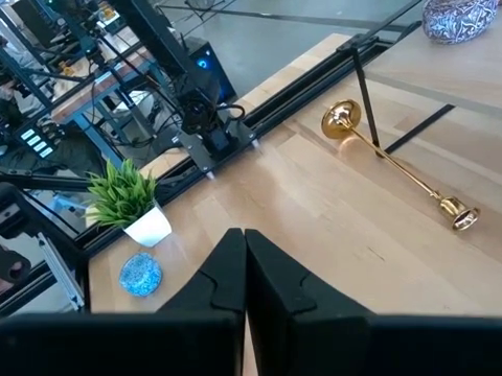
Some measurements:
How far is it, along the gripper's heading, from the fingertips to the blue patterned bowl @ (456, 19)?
26.7 centimeters
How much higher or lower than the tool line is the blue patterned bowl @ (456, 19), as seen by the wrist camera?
9.2 centimeters up
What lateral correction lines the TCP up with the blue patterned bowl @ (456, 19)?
22.4 centimeters right
